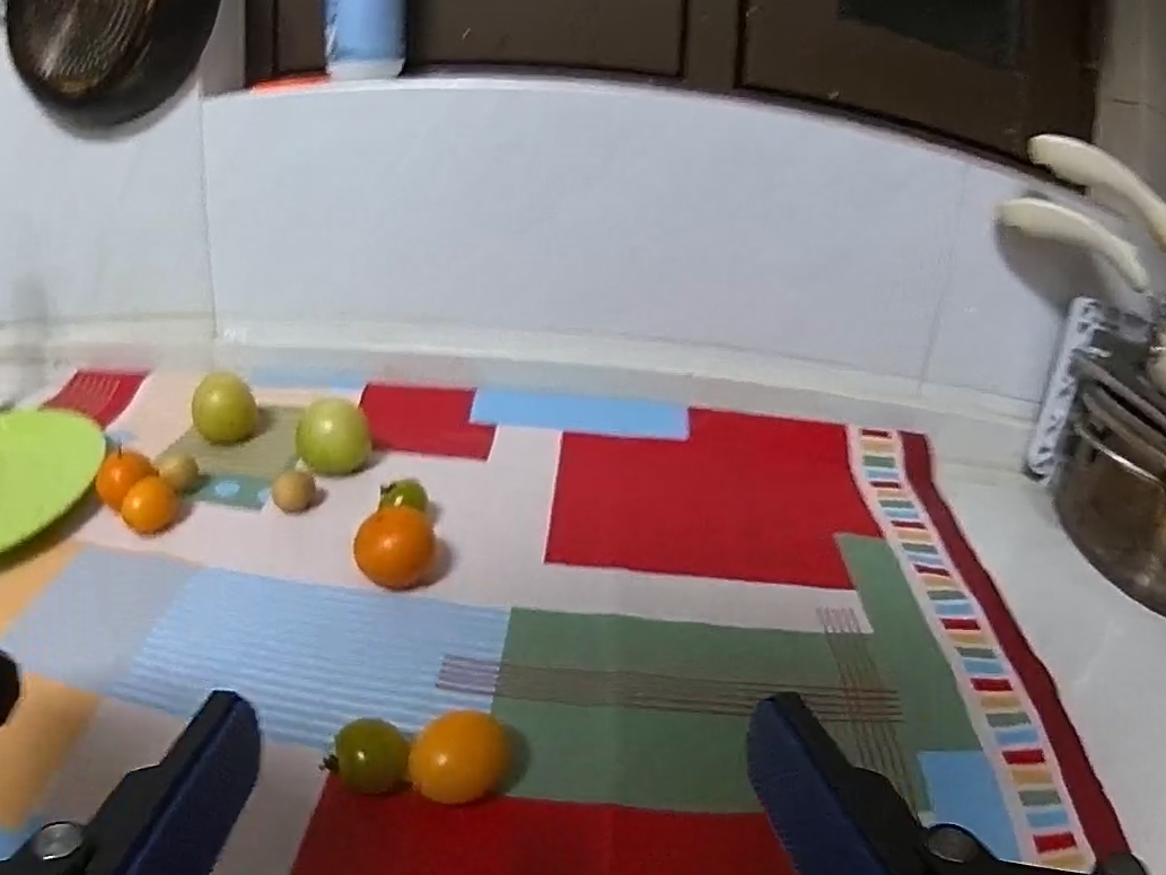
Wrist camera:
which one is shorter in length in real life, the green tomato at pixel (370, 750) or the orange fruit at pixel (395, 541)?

the green tomato

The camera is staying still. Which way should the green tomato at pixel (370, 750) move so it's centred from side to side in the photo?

right

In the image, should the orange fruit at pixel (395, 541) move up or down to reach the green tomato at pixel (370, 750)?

down

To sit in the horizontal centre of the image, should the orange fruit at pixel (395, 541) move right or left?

right

